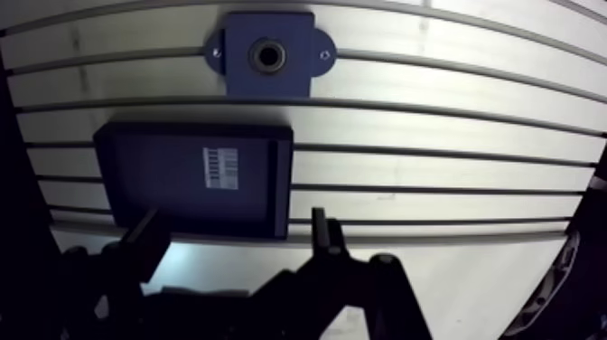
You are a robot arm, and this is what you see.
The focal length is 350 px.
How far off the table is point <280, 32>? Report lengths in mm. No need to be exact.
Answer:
It's 24 mm up.
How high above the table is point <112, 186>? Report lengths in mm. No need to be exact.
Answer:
Its height is 23 mm.
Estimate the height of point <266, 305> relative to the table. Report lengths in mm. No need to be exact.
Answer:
It's 259 mm up.
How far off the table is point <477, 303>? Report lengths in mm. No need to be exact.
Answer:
It's 15 mm up.
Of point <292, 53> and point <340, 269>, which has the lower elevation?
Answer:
It's point <292, 53>.
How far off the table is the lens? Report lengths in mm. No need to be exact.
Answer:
The camera is at 316 mm.
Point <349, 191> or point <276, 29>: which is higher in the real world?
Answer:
It's point <276, 29>.
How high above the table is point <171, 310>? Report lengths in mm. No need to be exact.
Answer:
Its height is 262 mm.
